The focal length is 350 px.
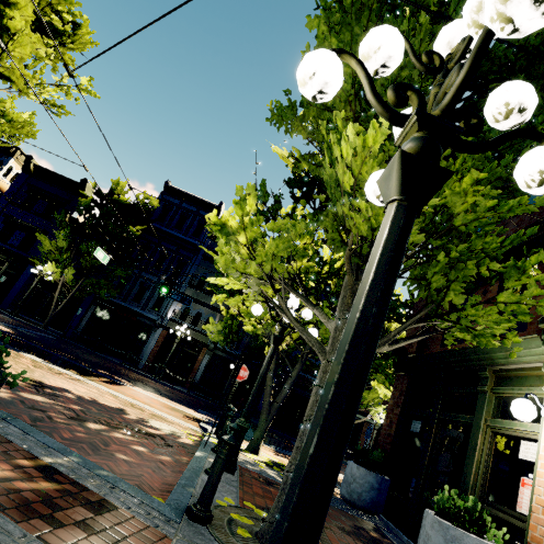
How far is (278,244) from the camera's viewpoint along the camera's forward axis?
4597mm

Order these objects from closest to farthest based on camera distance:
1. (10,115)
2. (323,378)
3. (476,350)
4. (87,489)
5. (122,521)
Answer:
(122,521), (87,489), (323,378), (476,350), (10,115)

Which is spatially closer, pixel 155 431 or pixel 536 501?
pixel 536 501

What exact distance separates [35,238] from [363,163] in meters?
31.3

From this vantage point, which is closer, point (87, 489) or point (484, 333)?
point (87, 489)

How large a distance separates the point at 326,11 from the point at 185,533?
5895mm

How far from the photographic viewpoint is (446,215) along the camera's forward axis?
4373 millimetres

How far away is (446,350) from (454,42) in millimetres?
7053

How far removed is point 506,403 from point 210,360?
69.1 ft

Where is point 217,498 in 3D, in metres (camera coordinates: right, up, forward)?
(-0.72, -3.03, 4.68)

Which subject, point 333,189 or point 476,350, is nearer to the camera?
point 333,189

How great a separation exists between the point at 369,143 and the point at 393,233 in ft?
6.21

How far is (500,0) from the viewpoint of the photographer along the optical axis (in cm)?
119

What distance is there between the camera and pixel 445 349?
8.48m

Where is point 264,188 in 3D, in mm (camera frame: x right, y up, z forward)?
(-203, 2483, 10447)

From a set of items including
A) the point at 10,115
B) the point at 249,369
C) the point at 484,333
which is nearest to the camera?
the point at 484,333

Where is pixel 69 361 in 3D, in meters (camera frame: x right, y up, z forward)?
(-7.61, -3.38, 13.37)

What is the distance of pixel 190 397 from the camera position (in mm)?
20525

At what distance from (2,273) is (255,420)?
2155 cm

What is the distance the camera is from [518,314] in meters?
3.63

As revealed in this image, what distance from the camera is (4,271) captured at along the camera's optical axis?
26695mm

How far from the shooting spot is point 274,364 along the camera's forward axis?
1008cm

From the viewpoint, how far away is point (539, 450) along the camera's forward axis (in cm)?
486
